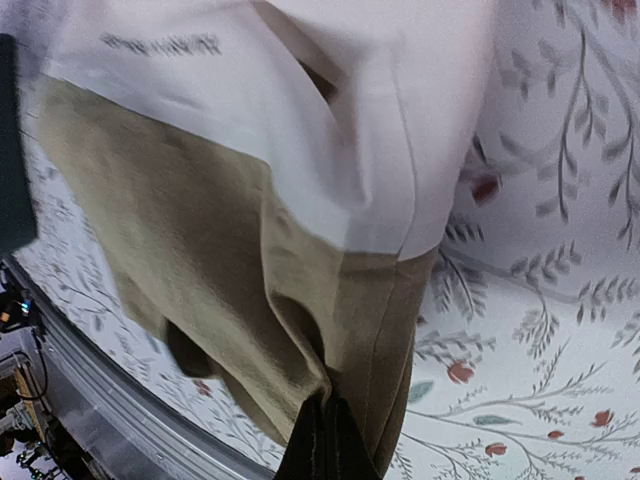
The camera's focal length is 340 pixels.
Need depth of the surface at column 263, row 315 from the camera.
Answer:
about 10.2 centimetres
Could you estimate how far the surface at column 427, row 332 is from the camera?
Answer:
about 13.7 centimetres
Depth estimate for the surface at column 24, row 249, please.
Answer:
about 36.5 centimetres
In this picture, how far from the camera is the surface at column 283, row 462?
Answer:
about 6.2 centimetres
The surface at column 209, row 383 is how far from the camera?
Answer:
about 21.7 centimetres
